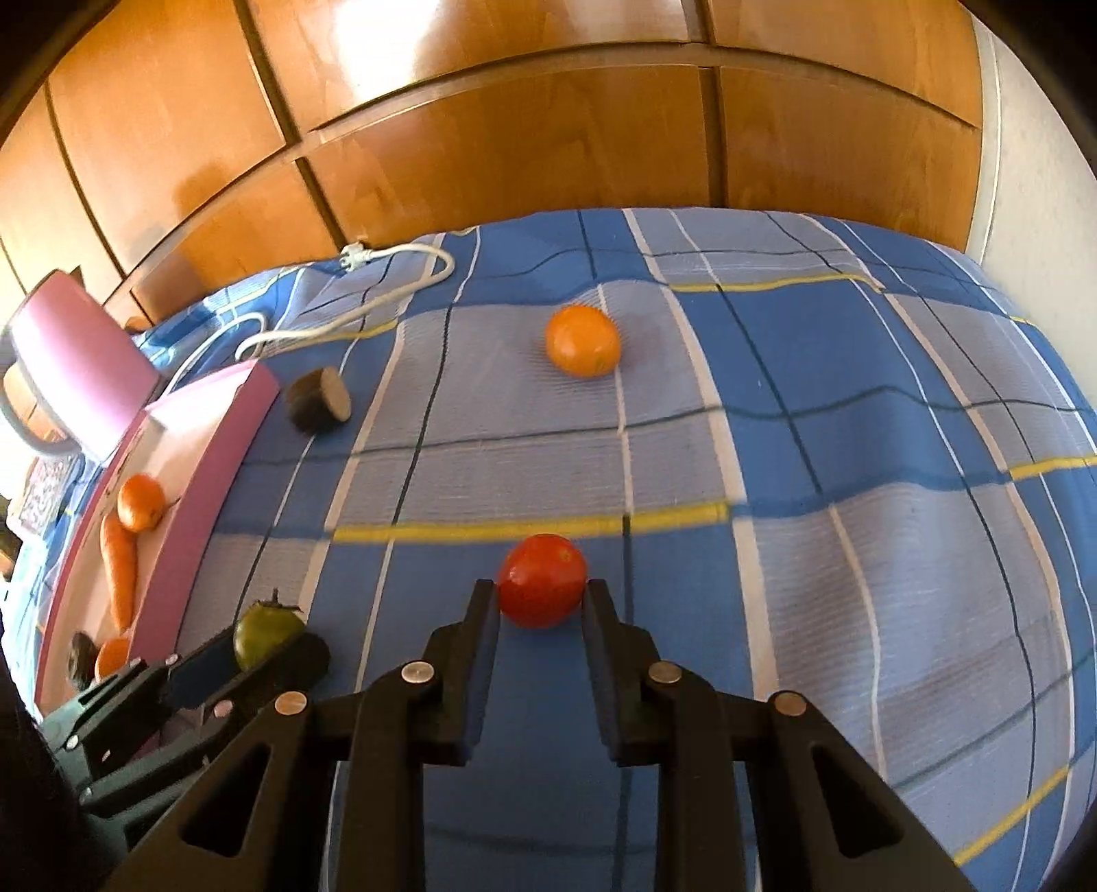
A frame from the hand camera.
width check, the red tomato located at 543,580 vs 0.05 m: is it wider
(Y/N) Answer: N
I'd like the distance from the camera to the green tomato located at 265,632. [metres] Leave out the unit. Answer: 0.12
